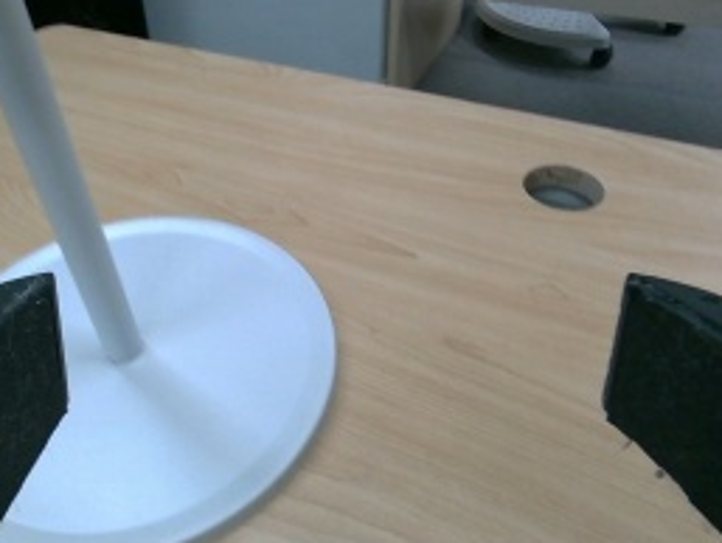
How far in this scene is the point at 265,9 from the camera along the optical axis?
59.80 inches

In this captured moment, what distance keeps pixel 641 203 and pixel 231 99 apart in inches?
12.28

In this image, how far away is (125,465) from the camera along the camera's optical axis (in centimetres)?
24.9

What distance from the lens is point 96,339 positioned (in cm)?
29.6

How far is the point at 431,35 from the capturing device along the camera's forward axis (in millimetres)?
1714

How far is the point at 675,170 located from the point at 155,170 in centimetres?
35.3

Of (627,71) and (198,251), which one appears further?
(627,71)

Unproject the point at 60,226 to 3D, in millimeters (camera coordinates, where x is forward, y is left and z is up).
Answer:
(229, 119, 18)

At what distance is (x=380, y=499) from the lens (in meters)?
0.256

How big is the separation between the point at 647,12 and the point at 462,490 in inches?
50.08

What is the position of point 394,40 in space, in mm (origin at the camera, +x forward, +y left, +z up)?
(1476, -77, 554)

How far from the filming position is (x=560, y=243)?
0.372m

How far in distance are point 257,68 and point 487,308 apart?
32.8cm

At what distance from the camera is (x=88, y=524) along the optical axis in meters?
0.230

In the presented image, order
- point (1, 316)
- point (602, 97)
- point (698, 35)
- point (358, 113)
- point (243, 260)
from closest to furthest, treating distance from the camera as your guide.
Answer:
point (1, 316) → point (243, 260) → point (358, 113) → point (602, 97) → point (698, 35)

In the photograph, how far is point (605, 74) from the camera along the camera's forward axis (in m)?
1.757

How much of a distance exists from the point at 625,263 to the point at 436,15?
5.014ft

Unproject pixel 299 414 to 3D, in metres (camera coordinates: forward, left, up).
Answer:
(0.270, 0.028, -0.063)

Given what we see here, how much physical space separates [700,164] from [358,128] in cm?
23.2

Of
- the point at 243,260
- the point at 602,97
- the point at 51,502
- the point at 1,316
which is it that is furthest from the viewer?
the point at 602,97

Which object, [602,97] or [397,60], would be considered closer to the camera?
[397,60]

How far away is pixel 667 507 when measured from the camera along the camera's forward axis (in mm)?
259

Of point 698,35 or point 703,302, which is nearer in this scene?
point 703,302
